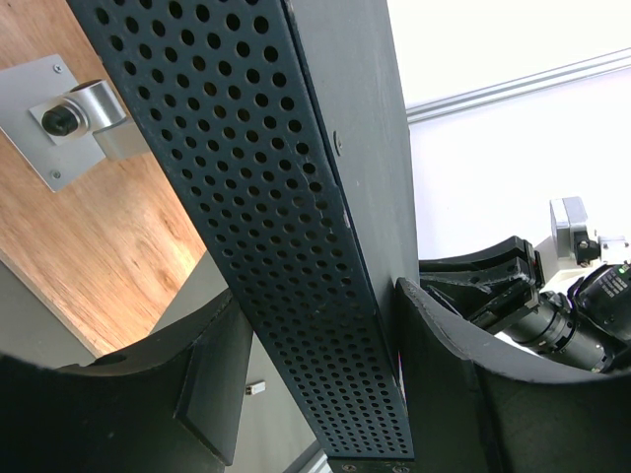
Prompt: If you measured straight from pixel 580,154 to pixel 566,285 with a ruler, what would you get? Report lengths in cm. Format: JSON
Response: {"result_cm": 60.5}

Prompt: If you measured straight from pixel 444,455 to pixel 239,451 with a ruler, what would you get? Report lengths in cm. Format: JSON
Response: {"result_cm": 54.0}

Prompt: If you measured straight from pixel 33,294 to pixel 364,70 with a ruler, what would you get? Report lengths in cm. Format: JSON
Response: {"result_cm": 32.7}

Prompt: Which of these is closer to the viewer: pixel 580,154 or pixel 364,70? Format: JSON
Response: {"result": "pixel 364,70"}

Prompt: Is distance camera to pixel 33,294 smaller than 20 cm? Format: JSON
Response: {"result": false}

